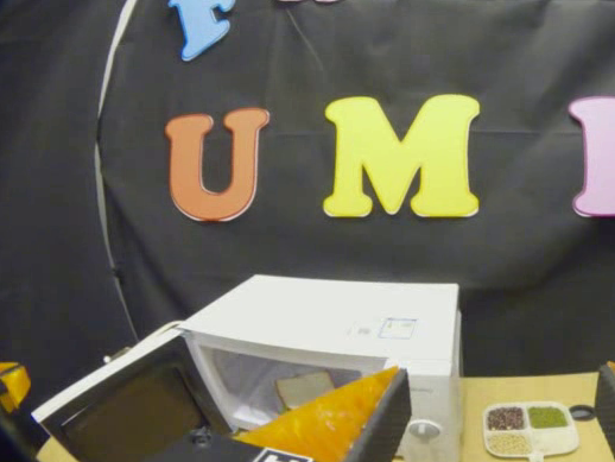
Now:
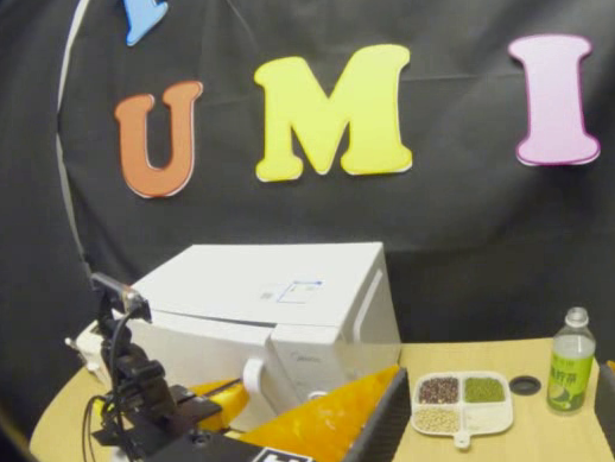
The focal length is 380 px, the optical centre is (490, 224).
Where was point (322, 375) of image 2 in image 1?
[431, 404]
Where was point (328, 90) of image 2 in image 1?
[400, 134]
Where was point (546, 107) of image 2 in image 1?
[600, 164]
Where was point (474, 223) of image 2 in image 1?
[532, 267]
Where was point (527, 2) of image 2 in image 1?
[586, 62]
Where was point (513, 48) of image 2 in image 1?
[573, 108]
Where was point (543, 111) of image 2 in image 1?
[597, 168]
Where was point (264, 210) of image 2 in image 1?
[324, 242]
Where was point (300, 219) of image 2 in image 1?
[365, 253]
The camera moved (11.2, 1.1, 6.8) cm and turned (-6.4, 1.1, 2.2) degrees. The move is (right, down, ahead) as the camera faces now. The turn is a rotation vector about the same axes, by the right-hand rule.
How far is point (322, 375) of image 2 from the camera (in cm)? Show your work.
Same point in image 1: (431, 404)
Lens distortion: too large to triangulate
Depth ≈ 36.2 cm
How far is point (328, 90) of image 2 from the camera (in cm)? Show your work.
Same point in image 1: (400, 134)
Lens distortion: too large to triangulate
Depth ≈ 68.2 cm
